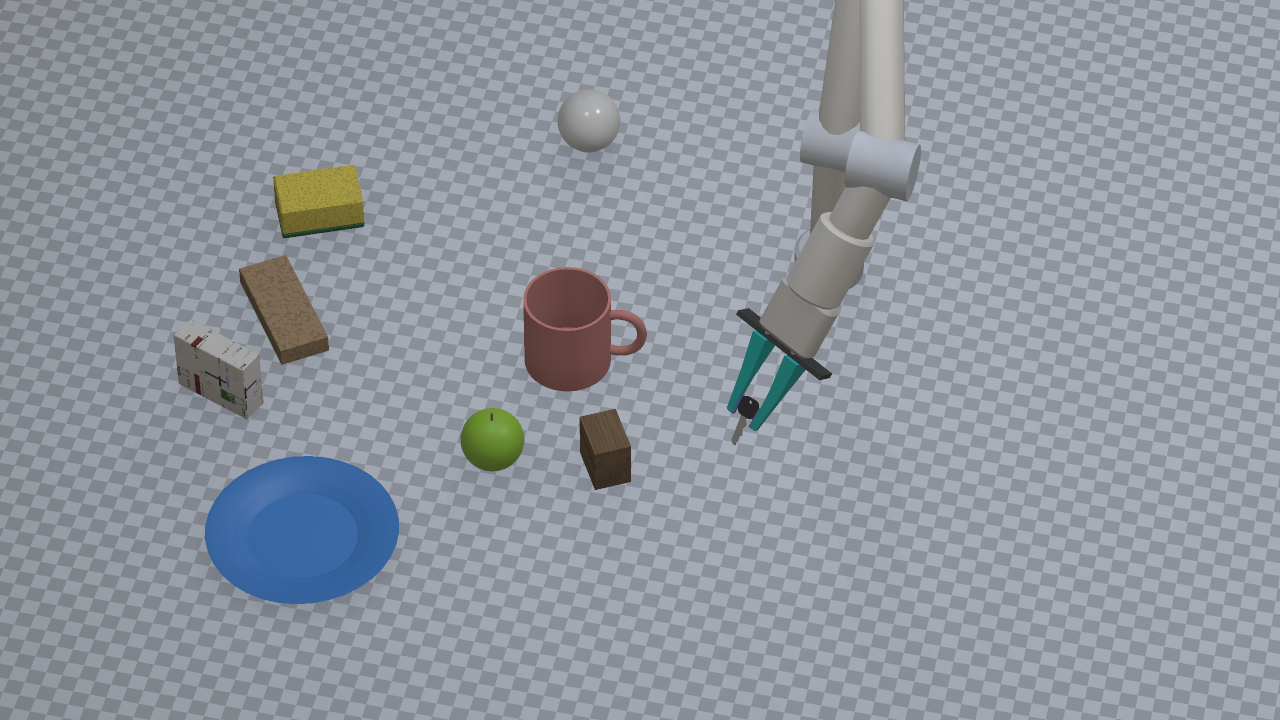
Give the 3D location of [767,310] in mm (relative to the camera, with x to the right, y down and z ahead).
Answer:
(122, -47, 4076)

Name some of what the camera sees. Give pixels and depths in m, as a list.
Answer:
- mug (572,329): 4.230 m
- key (745,414): 4.114 m

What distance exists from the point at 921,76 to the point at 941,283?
309 mm

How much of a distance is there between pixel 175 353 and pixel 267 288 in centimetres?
14.3

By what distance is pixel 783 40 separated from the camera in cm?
464.6

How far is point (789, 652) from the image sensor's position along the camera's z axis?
4.069m

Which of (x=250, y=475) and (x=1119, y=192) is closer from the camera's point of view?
(x=250, y=475)

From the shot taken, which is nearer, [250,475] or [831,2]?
[250,475]

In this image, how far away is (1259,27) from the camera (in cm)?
466.4

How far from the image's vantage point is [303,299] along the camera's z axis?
434.8cm

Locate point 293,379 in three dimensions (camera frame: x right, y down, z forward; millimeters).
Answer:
(-350, 20, 4303)

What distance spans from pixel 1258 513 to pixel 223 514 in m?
1.016

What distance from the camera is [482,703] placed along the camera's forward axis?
13.206 feet

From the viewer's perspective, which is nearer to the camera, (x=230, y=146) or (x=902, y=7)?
(x=902, y=7)

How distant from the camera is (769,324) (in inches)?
160.45

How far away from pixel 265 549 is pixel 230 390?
0.190 m

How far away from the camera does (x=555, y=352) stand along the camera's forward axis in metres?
4.254

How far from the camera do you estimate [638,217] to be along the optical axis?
14.637 feet
